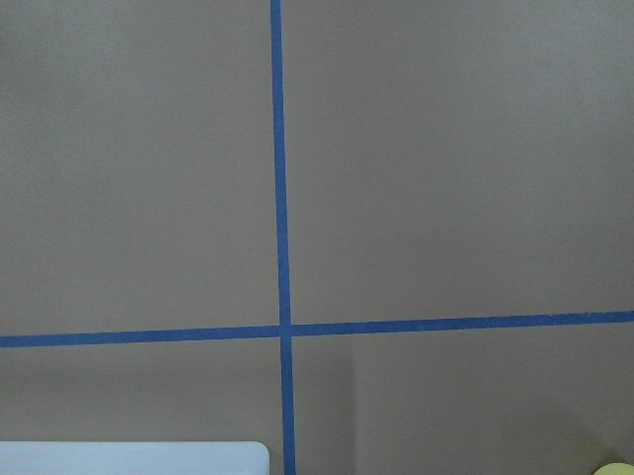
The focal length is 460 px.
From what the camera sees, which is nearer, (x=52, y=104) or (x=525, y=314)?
(x=525, y=314)

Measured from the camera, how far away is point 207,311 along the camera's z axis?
41.1 centimetres

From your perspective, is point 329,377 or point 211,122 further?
point 211,122

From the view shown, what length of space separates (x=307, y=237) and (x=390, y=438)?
0.618 feet

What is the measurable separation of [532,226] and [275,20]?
0.305 m

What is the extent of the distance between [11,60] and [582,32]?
543mm

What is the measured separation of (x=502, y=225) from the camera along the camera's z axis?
413mm

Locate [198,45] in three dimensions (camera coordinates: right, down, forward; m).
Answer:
(-0.113, -0.185, 0.437)

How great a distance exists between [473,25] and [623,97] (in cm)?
15.4

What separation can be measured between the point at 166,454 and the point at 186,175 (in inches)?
9.70

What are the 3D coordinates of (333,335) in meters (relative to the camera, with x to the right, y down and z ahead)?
(0.014, 0.084, 0.406)

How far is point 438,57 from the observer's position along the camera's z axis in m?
0.431

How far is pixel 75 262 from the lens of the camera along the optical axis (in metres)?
0.418

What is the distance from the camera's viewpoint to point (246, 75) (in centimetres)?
43.3

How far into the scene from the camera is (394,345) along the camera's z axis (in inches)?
15.92

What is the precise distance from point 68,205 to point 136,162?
0.073 metres

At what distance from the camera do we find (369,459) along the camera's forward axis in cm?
39.5

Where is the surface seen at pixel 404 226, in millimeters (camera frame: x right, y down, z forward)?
(78, -13, 415)

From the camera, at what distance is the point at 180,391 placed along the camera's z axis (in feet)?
1.325

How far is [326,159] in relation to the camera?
0.423m
